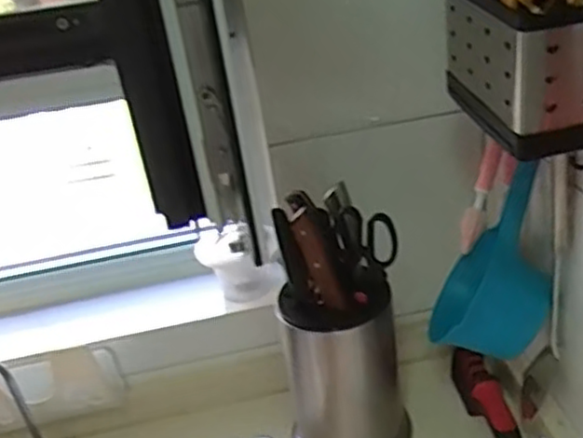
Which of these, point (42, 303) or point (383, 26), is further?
point (42, 303)

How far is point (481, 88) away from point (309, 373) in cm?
39.3

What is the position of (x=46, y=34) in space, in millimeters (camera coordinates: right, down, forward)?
(-337, -253, 1021)

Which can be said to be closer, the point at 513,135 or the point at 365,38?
the point at 513,135

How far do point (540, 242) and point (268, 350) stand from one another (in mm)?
410

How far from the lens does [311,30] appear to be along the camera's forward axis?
0.94 metres

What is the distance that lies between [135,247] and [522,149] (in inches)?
27.77

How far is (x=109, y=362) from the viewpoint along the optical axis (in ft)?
3.28

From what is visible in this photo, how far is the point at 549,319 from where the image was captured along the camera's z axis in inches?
30.43

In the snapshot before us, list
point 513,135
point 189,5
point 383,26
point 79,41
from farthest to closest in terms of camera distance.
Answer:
point 79,41 → point 383,26 → point 513,135 → point 189,5

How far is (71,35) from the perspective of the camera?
3.433 feet

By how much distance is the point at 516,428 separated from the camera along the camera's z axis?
33.83 inches

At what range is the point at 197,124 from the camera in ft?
1.47

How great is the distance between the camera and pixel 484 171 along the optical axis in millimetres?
797

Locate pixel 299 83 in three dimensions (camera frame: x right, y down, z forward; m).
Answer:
(0.012, -0.190, 1.011)

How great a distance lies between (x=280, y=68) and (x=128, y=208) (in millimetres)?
682

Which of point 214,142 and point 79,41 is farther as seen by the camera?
point 79,41

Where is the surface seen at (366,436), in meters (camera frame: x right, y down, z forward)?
(0.095, 0.274, 0.892)

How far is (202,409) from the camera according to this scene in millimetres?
1027

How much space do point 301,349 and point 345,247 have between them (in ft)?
0.44

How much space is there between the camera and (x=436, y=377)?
3.413 ft

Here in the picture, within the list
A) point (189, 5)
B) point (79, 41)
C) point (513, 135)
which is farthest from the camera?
point (79, 41)

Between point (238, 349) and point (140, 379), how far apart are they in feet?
0.47
